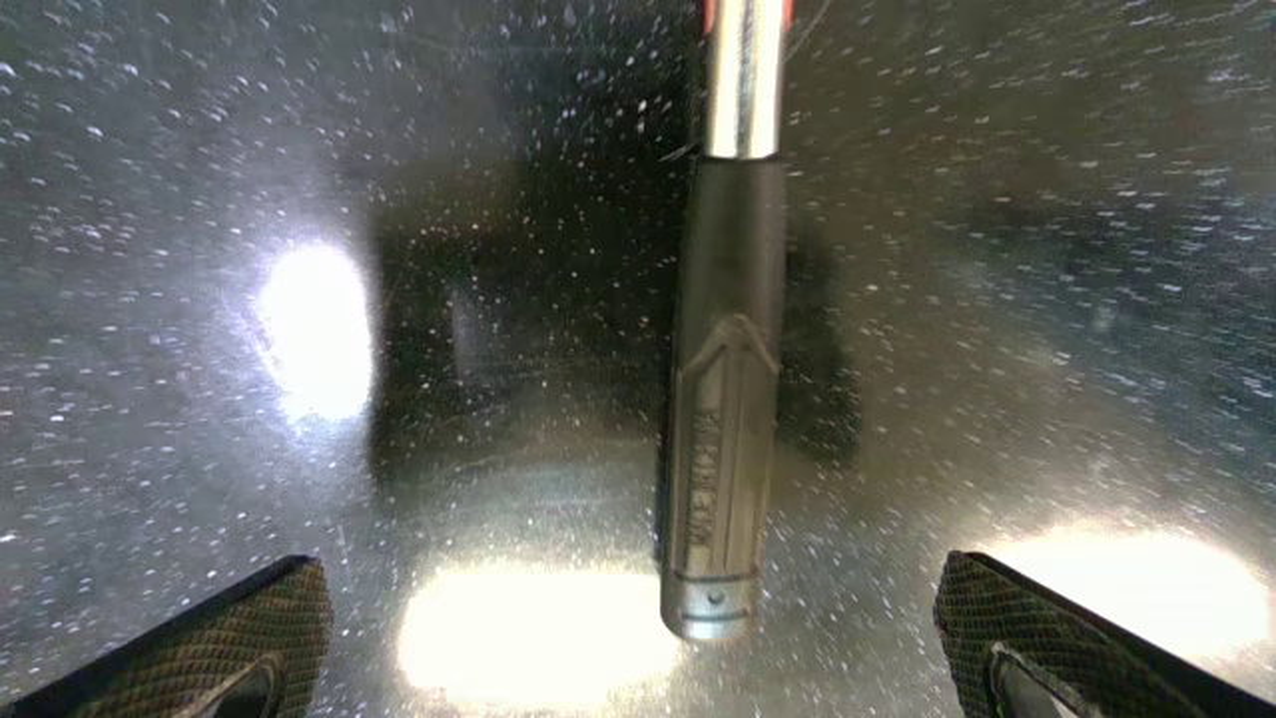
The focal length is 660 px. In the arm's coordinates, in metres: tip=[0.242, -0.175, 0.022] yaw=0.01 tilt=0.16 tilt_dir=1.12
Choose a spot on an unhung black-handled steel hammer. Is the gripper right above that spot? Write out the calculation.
Unhung black-handled steel hammer: at (720, 399)
Spot straight below the gripper: (631, 510)
Gap right in the picture ~ 0.013 m
Gap up in the picture ~ 0.025 m
Picture right, in the arm's axes = (cos(yaw), sin(yaw)) = (cos(0.01), sin(0.01)) = (1.000, 0.010)
Picture up, in the arm's axes = (-sin(yaw), cos(yaw)) = (-0.010, 1.000)
Move = gap right * picture right + gap up * picture up = 0.013 * (1.000, 0.010) + 0.025 * (-0.010, 1.000) = (0.013, 0.025) m
Goal = tip + move = (0.242, -0.175) + (0.013, 0.025) = (0.255, -0.150) m
Distance to move = sqrt(0.013**2 + 0.025**2) = 0.028 m
Lined up (within 0.02 m)? 0.028 >= 0.02, so no
